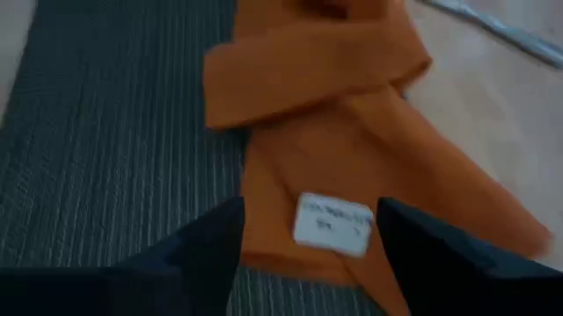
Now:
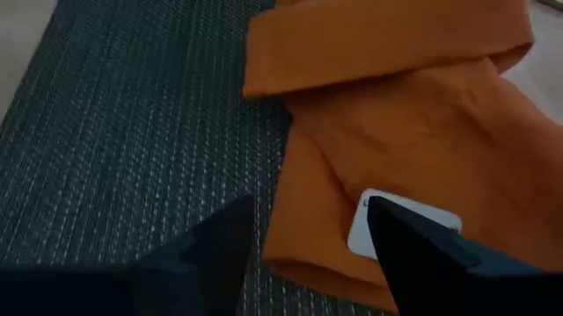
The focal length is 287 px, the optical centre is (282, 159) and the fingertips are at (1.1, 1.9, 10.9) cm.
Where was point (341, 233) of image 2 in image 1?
[287, 228]
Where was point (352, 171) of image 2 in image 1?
[295, 179]
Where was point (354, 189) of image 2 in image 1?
[296, 193]
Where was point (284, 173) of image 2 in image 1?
[245, 182]
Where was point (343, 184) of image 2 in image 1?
[288, 190]
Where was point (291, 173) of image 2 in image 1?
[250, 183]
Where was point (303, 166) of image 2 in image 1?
[259, 177]
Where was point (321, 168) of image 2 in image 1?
[272, 178]
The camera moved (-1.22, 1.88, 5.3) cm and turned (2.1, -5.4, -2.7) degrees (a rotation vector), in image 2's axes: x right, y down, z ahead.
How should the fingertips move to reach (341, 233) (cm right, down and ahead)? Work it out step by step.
In image 1: (287, 228)
Lens distortion: small
With the camera's turn undone = (287, 228) rotated by (-2.1, 5.4, 2.7) degrees = (311, 240)
Disparity in x = 311 - 341 = -30 px
Pixels from centre = 311 - 282 = 29 px
Depth = (focal length * move right - pixels from centre * move ahead) / disparity = (287 * (-1.22) - 29 * 5.3) / (-30) = (-350.14 - 153.7) / (-30) = -503.84 / (-30) = 16.8 cm
Right of the camera = (x - centre x) * depth / focal length = (341 - 282) * 16.8 / 287 = 3.5 cm
Down from the camera = (y - centre y) * depth / focal length = (233 - 159) * 16.8 / 287 = 4.3 cm
Offset = (right, down, depth) - fingertips = (3.5, 4.3, 16.8) - (1.1, 1.9, 10.9) = (2.4, 2.4, 5.9) cm
Between the fingers? no
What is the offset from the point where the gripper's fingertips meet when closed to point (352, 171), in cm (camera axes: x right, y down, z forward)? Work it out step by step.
In image 1: (295, 179)
Lens distortion: small
With the camera's turn undone = (295, 179) rotated by (-2.1, 5.4, 2.7) degrees = (321, 191)
Disparity in x = 321 - 352 = -31 px
Pixels from centre = 321 - 282 = 39 px
Depth = (focal length * move right - pixels from centre * move ahead) / disparity = (287 * (-1.22) - 39 * 5.3) / (-31) = (-350.14 - 206.7) / (-31) = -556.84 / (-31) = 18.0 cm
Right of the camera = (x - centre x) * depth / focal length = (352 - 282) * 18.0 / 287 = 4.4 cm
Down from the camera = (y - centre y) * depth / focal length = (171 - 159) * 18.0 / 287 = 0.8 cm
Offset = (right, down, depth) - fingertips = (4.4, 0.8, 18.0) - (1.1, 1.9, 10.9) = (3.3, -1.1, 7.1) cm
Between the fingers? no
